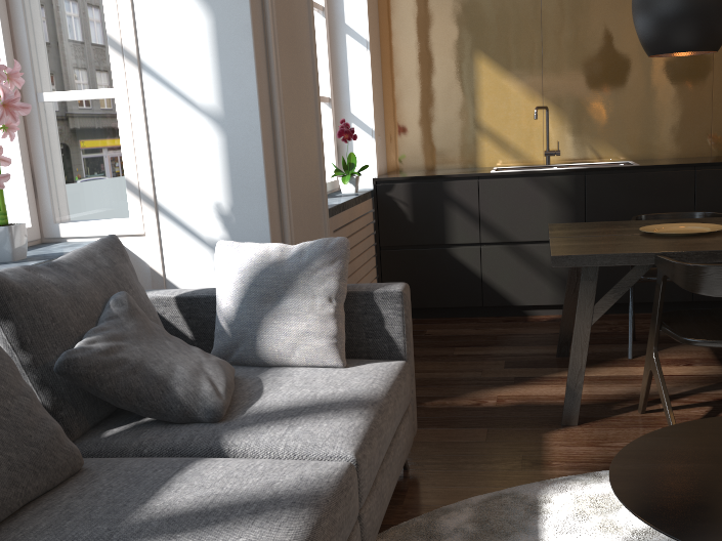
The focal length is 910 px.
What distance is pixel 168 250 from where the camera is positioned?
3.64 meters

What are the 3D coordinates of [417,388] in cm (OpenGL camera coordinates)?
(26, -55, -417)

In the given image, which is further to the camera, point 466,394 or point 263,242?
point 466,394

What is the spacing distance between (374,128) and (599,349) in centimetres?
207

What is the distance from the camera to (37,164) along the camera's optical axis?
3673 mm

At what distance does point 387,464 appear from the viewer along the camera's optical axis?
260 centimetres

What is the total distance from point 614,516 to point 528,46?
401cm

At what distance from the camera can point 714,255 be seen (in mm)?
3317

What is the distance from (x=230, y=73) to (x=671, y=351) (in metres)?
2.57

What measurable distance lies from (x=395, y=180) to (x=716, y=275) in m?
2.79

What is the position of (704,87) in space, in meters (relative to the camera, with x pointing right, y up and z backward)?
(2.19, 1.17, -5.82)

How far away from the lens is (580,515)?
266 cm

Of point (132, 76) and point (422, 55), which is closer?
point (132, 76)

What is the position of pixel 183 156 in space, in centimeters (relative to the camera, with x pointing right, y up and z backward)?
(-68, 43, -356)

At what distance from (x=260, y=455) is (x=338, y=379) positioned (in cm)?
59

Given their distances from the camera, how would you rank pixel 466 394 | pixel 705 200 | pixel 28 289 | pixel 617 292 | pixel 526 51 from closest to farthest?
pixel 28 289
pixel 617 292
pixel 466 394
pixel 705 200
pixel 526 51

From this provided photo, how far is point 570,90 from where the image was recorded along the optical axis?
5976 mm

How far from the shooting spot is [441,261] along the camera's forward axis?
18.4 ft

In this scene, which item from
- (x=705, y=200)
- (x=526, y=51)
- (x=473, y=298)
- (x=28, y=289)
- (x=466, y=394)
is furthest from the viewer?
(x=526, y=51)

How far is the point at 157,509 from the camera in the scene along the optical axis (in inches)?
73.5

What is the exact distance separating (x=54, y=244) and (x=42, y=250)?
193mm

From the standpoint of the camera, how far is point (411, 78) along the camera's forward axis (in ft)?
20.2
